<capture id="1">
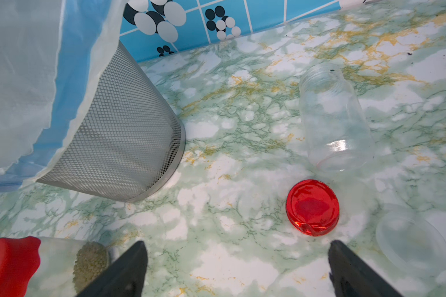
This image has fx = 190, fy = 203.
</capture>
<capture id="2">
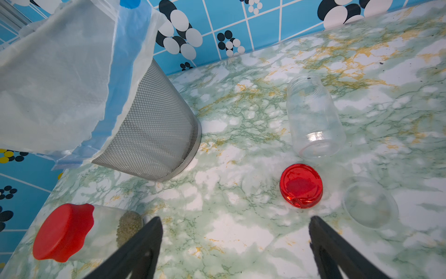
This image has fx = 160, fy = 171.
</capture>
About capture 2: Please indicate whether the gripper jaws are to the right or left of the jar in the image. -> right
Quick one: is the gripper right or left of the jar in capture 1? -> right
